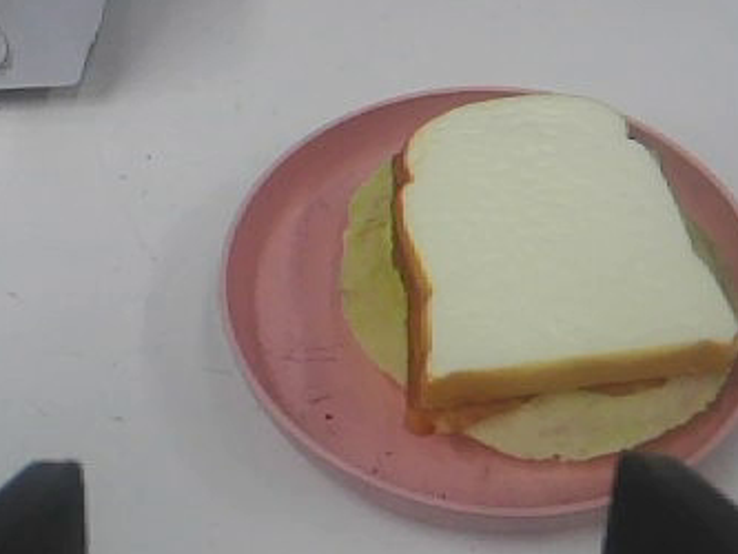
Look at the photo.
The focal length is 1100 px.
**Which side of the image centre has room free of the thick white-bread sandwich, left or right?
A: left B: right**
A: left

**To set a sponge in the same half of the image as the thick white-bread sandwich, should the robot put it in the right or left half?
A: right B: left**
A: right

